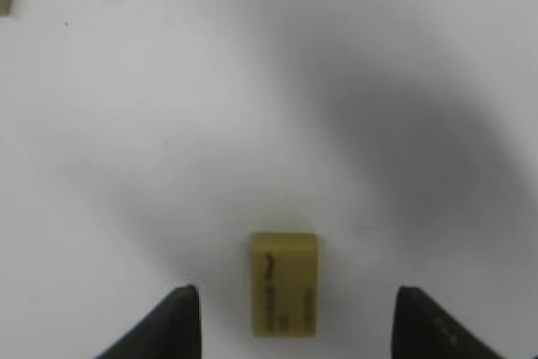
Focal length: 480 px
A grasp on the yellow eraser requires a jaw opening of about 2.1 cm.
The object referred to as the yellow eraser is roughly 3.3 cm long.
